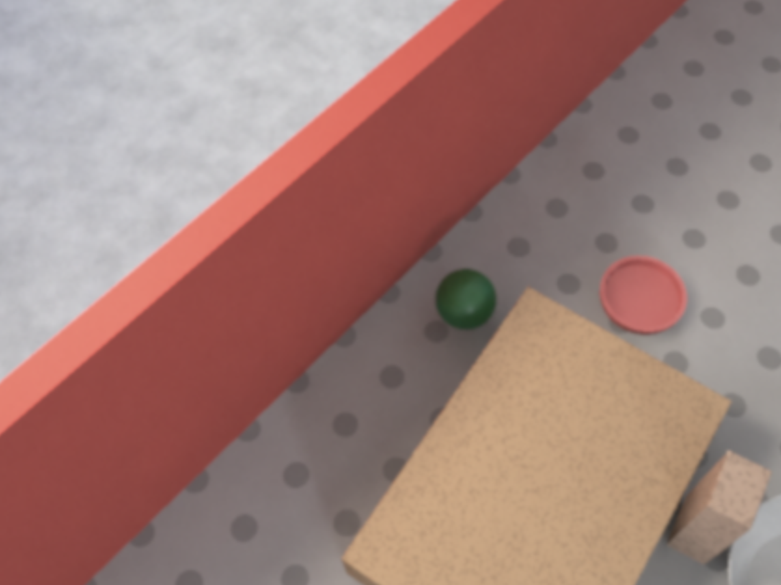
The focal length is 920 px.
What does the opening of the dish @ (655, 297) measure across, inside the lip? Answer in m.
0.05
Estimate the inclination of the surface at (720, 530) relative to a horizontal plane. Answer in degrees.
90
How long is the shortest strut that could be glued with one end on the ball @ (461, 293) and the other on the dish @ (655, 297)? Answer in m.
0.08
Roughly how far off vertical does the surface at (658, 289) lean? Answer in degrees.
90
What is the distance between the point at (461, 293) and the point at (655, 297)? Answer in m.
0.15
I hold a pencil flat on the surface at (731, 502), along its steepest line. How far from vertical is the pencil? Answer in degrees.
90
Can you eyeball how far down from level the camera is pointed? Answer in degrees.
62
